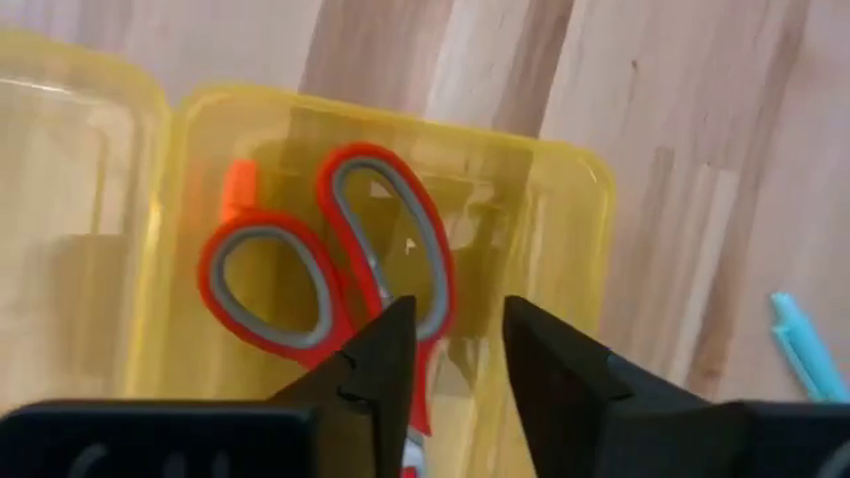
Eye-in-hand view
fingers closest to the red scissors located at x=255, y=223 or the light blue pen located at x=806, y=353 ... the red scissors
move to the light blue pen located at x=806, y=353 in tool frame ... right 15.3 cm / down 5.3 cm / forward 6.0 cm
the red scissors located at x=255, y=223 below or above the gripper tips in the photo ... above
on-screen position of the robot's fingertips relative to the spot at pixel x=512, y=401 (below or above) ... above
